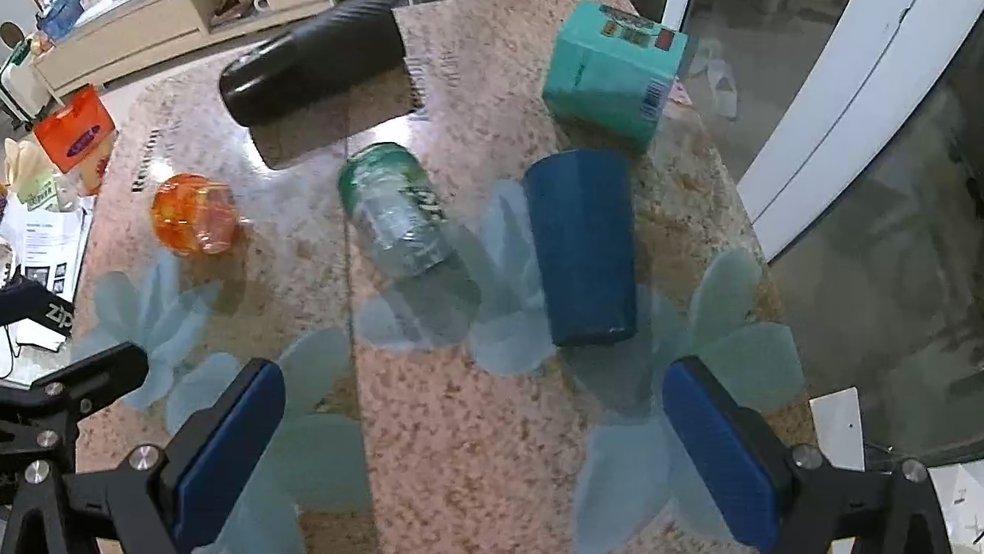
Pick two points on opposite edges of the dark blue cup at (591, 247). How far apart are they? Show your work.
True size: about 6.3 cm
Endpoints: (536, 255), (634, 241)
Apparent size = sqrt((634 - 536)^2 + (255 - 241)^2) = 99 px
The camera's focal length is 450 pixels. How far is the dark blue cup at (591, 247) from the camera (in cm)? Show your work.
Depth = focal length * true size / apparent size = 450 * 6.3 / 99 = 28.6 cm
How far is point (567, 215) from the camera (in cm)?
27.6
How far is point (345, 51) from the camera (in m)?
0.37
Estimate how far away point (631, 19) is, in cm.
30.4
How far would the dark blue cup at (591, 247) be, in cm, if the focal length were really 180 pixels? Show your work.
Depth = focal length * true size / apparent size = 180 * 6.3 / 99 = 11.5 cm
